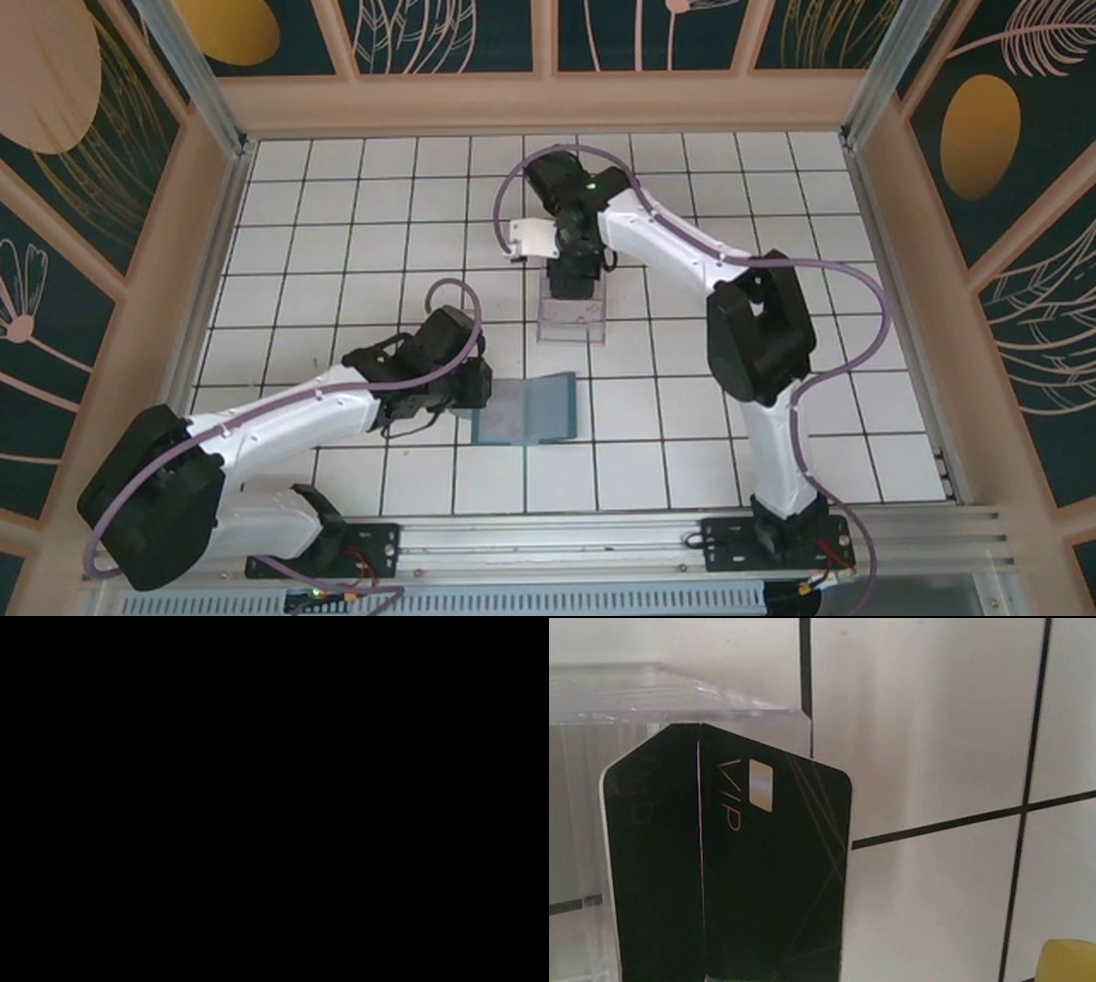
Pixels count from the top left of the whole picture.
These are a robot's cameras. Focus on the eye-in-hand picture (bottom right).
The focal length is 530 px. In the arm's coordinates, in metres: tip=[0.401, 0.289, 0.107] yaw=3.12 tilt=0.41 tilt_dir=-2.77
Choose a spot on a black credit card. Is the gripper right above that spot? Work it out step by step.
Black credit card: pixel (776, 905)
Going straight down, the gripper lands at: (722, 866)
Offset right in the picture ≈ 0.009 m
Offset up in the picture ≈ -0.006 m
Picture right, in the arm's axes = (cos(yaw), sin(yaw)) = (cos(3.12), sin(3.12)) = (-1.000, 0.022)
Picture up, in the arm's axes = (-sin(yaw), cos(yaw)) = (-0.022, -1.000)
Move = offset right × picture right + offset up × picture up = 0.009 × (-1.000, 0.022) + (-0.006) × (-0.022, -1.000) = (-0.009, 0.006) m
New position = tip + move = (0.401, 0.289) + (-0.009, 0.006) = (0.392, 0.295) m
Length of the move = √((-0.009)² + 0.006²) = 0.011 m
Lined up (within 0.02 m)? 0.011 < 0.02, so yes
